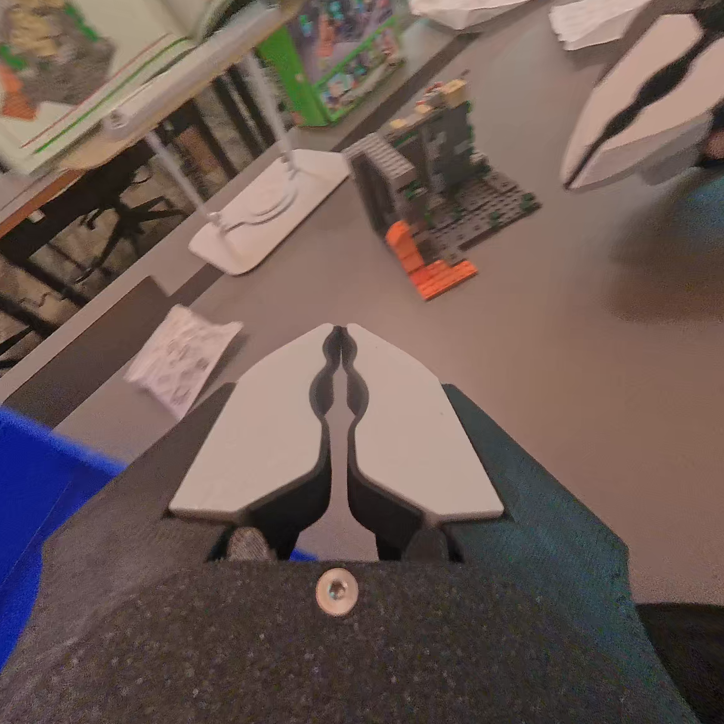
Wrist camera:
Q: How far does the camera sit from the open booklet near (64,29)? Use centimeters. Digits only.
A: 27
Q: So is the grey table near (512,387) further from the camera than 50 cm, would you say? Write 1 for yes and 0 for no.
A: 0
Q: How far back from the lens is the spot at pixel (306,221)? Use centimeters. Digits only.
A: 42
Q: Find the distance between the open booklet near (64,29) and the grey table near (512,387). Use centimeters. Digits only.
A: 45
